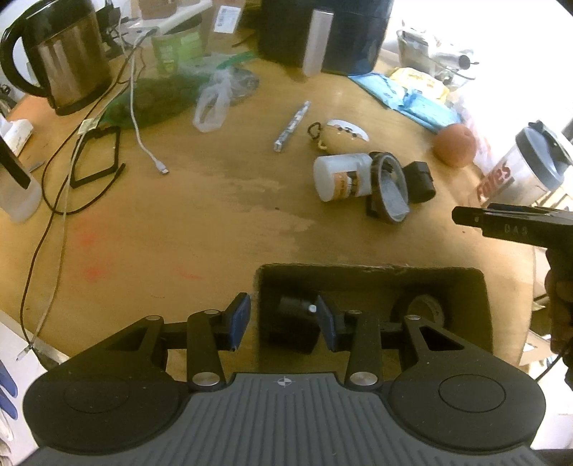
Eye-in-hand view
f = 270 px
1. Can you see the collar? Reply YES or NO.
NO
2. Give the pixel coordinates of a tape roll. Write "NOT_FOUND" for anything that's not in the picture.
(426, 308)
